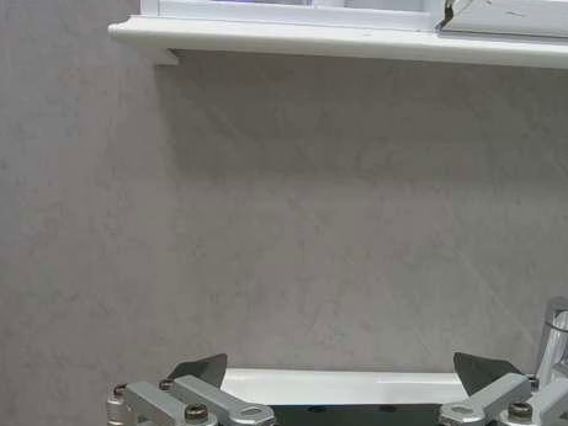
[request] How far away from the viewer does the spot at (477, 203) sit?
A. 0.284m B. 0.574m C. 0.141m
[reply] B
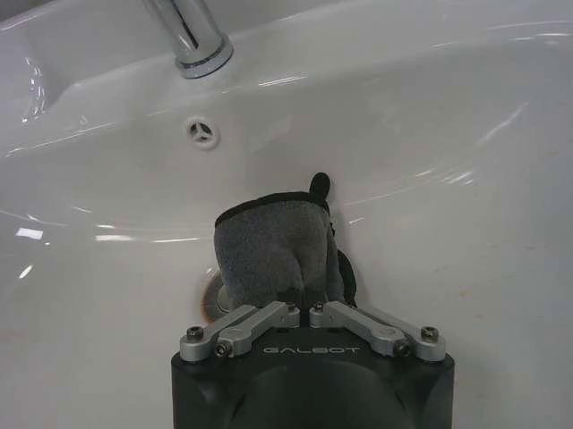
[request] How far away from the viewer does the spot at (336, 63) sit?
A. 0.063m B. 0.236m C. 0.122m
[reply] B
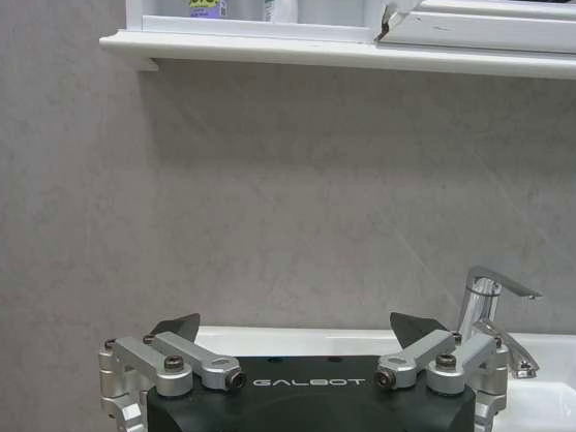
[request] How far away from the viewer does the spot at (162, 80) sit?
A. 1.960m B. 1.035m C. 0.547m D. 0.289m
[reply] C
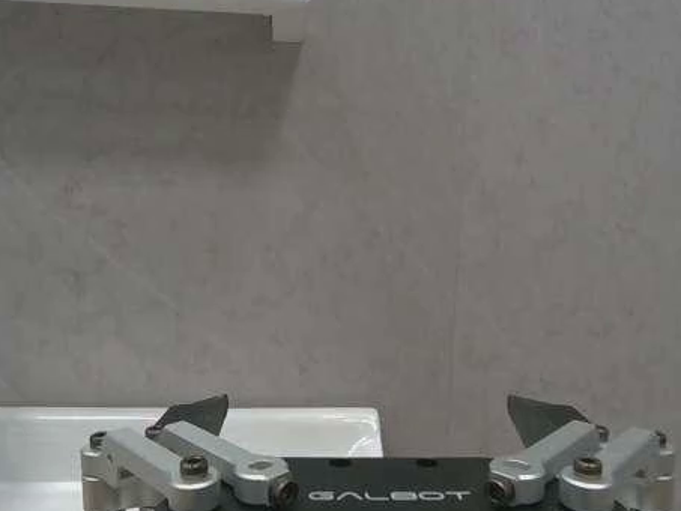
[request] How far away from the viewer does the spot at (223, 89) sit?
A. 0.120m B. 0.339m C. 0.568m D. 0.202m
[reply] C
